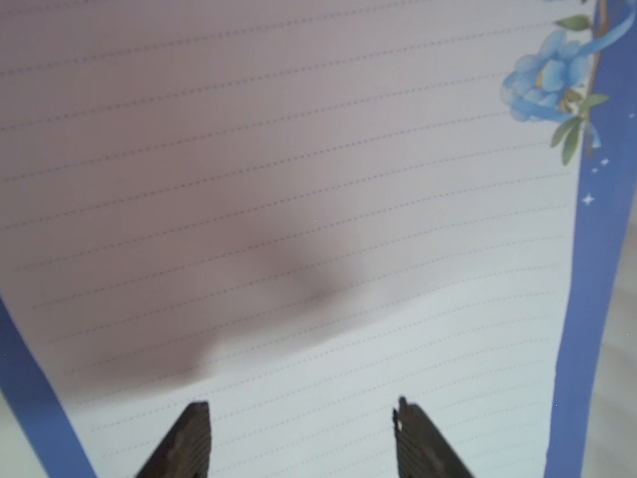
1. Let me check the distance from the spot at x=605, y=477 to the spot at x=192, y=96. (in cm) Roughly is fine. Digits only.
22
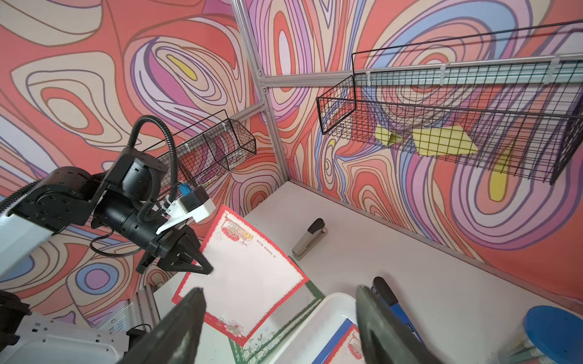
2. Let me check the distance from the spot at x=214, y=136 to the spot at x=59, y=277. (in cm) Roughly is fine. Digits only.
61
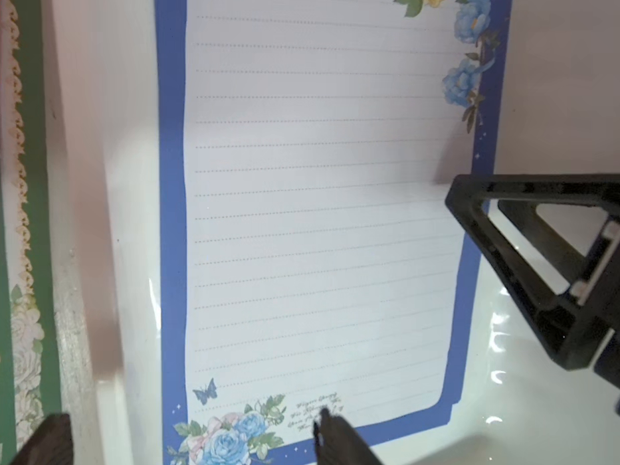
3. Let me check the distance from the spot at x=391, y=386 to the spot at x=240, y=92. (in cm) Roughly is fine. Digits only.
17
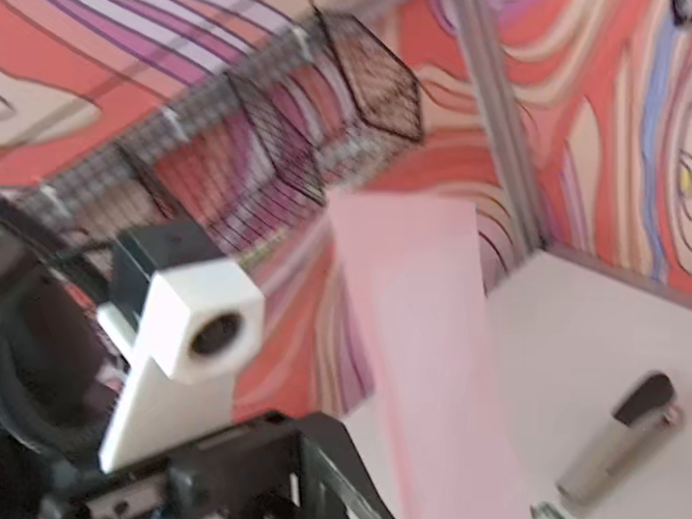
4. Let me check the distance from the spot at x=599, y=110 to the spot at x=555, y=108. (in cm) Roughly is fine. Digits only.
7
